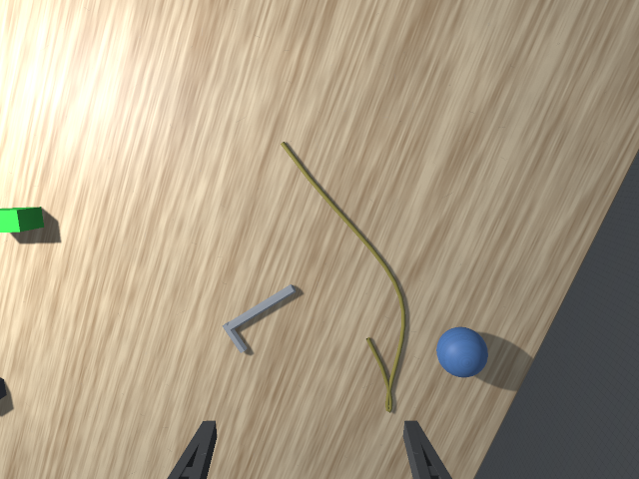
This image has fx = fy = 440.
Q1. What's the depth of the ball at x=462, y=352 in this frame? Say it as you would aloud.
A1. three hundred sixty-seven millimetres

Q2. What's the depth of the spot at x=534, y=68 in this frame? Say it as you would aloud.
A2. three hundred sixty-two millimetres

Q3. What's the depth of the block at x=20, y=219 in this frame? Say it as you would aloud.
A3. four hundred ten millimetres

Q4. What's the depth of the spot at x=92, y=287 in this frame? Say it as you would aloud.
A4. four hundred forty-five millimetres

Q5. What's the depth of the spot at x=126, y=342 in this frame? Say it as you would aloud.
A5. four hundred fifty-one millimetres

